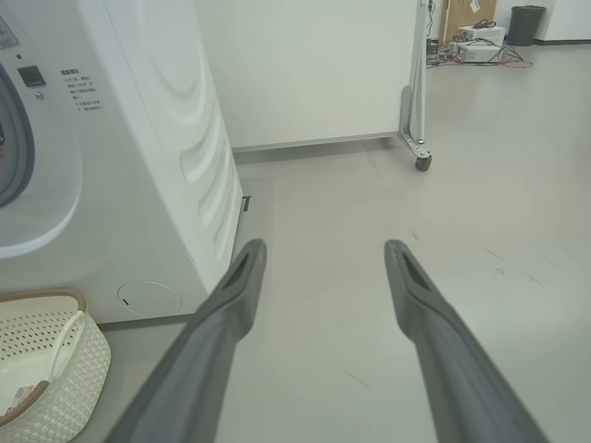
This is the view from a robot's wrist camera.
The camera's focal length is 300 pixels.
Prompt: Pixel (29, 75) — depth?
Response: 36.1 cm.

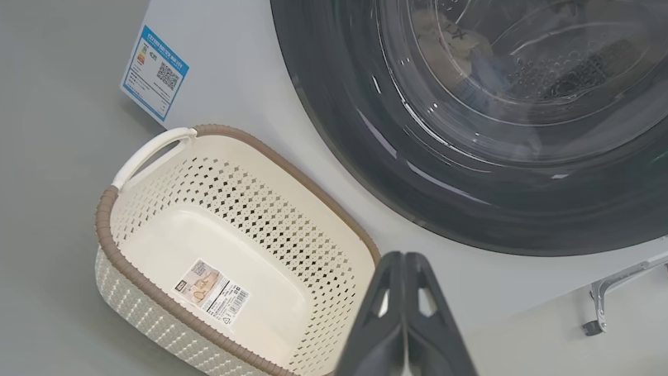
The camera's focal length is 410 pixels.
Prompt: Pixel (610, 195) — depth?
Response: 36.2 cm.

